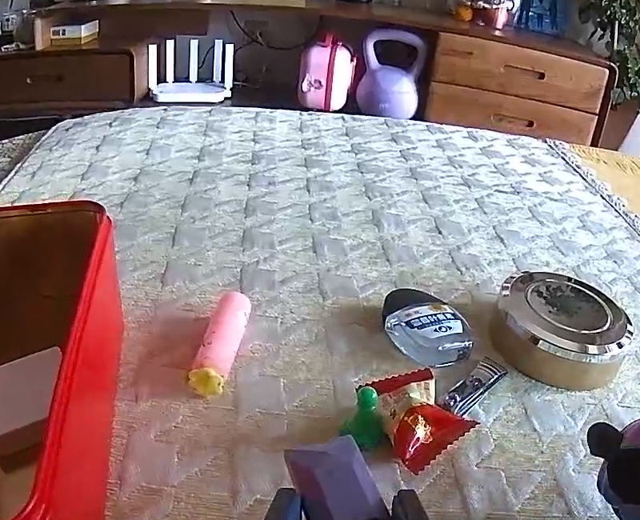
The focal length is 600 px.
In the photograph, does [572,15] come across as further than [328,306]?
Yes

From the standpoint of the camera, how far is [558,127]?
1.604 metres

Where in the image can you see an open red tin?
(87, 387)

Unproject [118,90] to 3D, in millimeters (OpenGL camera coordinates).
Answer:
(-595, 520, -1669)

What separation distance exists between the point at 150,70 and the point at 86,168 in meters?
1.419

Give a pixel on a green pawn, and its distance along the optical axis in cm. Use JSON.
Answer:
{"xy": [365, 415], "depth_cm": 23.2}

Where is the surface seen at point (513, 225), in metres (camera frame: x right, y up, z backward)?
(0.141, 0.028, -0.426)

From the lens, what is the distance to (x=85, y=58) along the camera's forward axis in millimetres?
1621

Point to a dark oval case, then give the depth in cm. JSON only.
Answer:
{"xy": [423, 326], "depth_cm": 27.9}

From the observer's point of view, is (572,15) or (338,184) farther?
(572,15)

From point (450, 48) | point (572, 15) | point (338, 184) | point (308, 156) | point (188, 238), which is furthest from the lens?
point (572, 15)

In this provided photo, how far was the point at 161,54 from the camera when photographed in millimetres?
1740

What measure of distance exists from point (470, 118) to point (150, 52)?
958 mm

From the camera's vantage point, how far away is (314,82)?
1.637 m

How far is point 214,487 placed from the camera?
0.207m

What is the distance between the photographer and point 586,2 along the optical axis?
1628mm

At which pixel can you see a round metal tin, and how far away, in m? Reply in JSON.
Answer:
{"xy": [564, 326], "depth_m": 0.275}

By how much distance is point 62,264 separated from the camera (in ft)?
0.902

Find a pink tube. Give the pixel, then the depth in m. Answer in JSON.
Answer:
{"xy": [219, 339], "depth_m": 0.260}

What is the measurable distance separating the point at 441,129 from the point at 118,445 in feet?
1.592

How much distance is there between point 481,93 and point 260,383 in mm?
1506

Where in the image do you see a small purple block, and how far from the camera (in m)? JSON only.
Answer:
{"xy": [337, 491], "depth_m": 0.141}

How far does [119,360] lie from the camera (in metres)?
0.265
